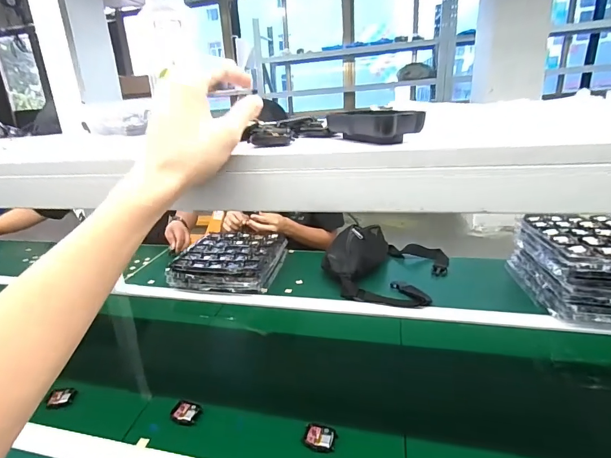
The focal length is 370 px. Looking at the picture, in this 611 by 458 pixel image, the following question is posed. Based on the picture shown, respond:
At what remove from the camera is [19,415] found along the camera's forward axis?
0.222 meters

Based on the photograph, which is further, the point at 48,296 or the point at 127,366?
the point at 127,366

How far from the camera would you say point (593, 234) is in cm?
84.0

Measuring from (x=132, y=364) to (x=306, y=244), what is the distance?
67.4 centimetres

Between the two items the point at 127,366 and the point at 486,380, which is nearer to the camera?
the point at 486,380

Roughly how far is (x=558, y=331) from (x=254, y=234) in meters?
0.802

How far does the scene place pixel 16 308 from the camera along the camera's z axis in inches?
8.69

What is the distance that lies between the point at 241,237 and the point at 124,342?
1.469 feet

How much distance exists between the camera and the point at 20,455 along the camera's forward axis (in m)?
0.450

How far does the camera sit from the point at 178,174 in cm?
28.8

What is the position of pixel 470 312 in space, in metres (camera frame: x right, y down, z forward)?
(0.354, 0.181, 0.841)

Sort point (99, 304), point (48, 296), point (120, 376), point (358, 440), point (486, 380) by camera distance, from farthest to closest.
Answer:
point (120, 376)
point (486, 380)
point (358, 440)
point (99, 304)
point (48, 296)

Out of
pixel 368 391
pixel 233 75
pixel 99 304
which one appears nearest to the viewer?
pixel 99 304

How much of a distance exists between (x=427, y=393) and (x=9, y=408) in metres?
0.765

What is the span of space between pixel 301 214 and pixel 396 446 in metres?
0.932

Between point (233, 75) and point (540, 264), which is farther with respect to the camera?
point (540, 264)

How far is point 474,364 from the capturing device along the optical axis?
783mm

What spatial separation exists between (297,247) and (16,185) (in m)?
0.847

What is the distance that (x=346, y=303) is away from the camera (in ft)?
2.873

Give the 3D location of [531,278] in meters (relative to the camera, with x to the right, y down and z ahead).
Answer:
(0.505, 0.111, 0.890)

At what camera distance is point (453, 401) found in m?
0.779

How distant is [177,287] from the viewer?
966 millimetres

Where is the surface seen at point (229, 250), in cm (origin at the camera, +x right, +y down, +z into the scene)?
(-22.1, 6.3, 106.7)
